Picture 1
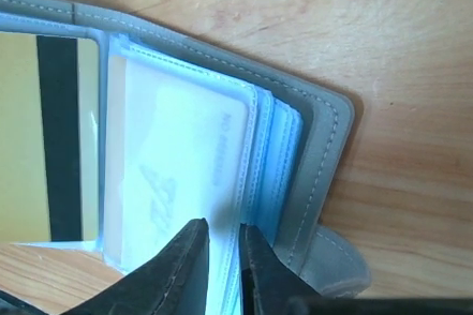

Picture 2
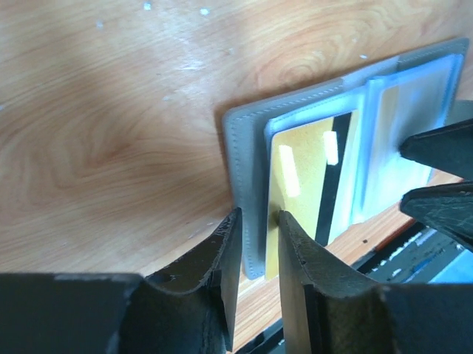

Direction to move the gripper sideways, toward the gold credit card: right.
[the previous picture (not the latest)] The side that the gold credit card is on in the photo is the left.
